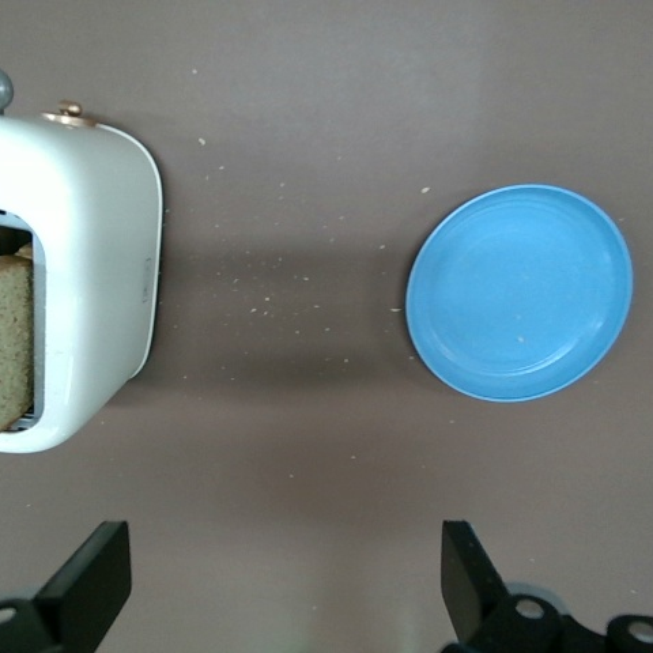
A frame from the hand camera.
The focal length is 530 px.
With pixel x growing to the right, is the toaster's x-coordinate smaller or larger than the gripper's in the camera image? smaller
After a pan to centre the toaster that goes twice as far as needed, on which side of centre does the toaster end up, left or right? right
